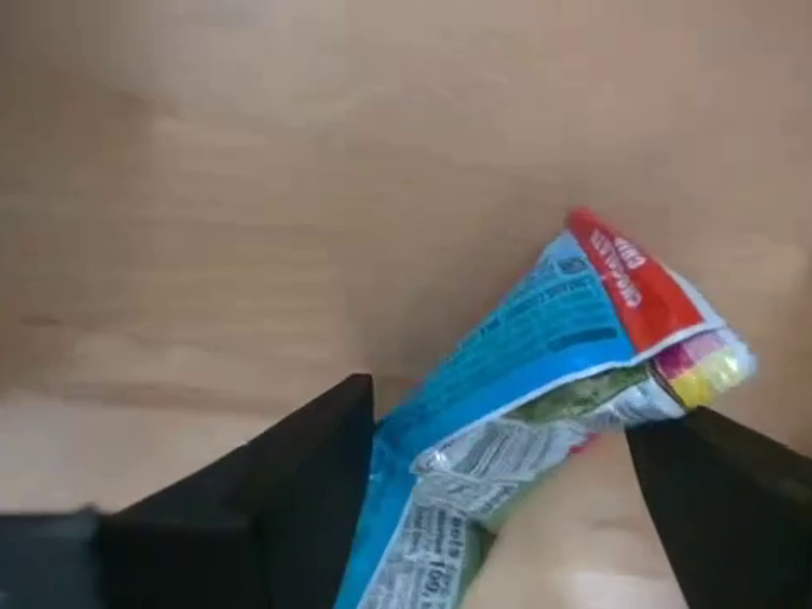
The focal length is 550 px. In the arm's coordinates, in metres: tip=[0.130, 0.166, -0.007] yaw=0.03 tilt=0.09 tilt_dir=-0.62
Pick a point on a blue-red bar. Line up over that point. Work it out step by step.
Blue-red bar: at (547, 398)
Going straight down, the gripper lands at: (505, 398)
Error right in the image ≈ 0.003 m
Error up in the image ≈ 0.012 m
Image right, in the arm's axes = (cos(yaw), sin(yaw)) = (cos(0.03), sin(0.03)) = (1.000, 0.030)
Image up, in the arm's axes = (-sin(yaw), cos(yaw)) = (-0.030, 1.000)
Move = error right × image right + error up × image up = 0.003 × (1.000, 0.030) + 0.012 × (-0.030, 1.000) = (0.003, 0.012) m
Goal = tip + move = (0.130, 0.166) + (0.003, 0.012) = (0.133, 0.178) m
Distance to move = √(0.003² + 0.012²) = 0.012 m
Lined up to begin with (within 0.02 m)? 0.012 < 0.02, so yes
